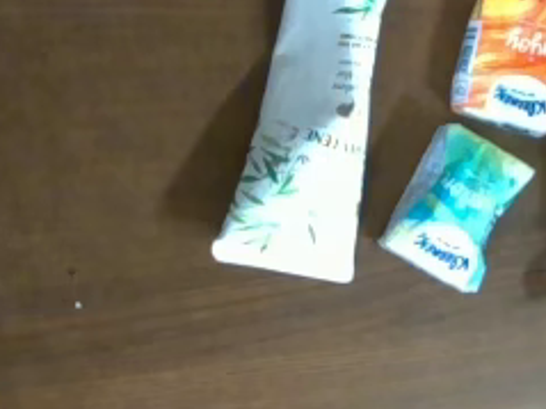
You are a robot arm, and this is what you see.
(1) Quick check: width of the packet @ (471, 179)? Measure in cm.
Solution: 4.6 centimeters.
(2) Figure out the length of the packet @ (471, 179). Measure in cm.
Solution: 7.2 centimeters.
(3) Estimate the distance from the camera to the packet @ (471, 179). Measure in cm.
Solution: 36.7 centimeters.
